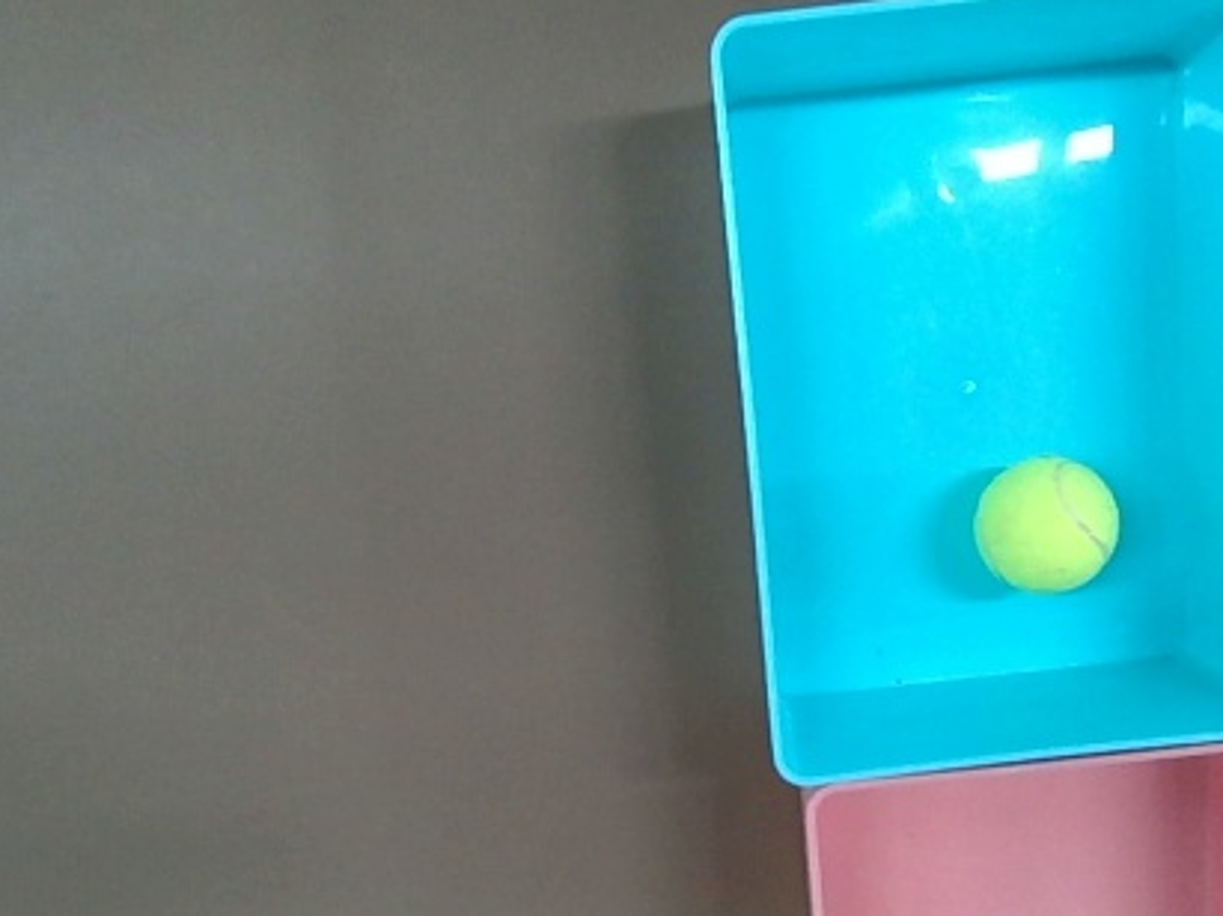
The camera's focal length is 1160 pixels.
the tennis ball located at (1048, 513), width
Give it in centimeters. 6.5
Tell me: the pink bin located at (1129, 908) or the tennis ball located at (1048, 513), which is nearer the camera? tennis ball
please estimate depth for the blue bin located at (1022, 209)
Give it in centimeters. 55.6
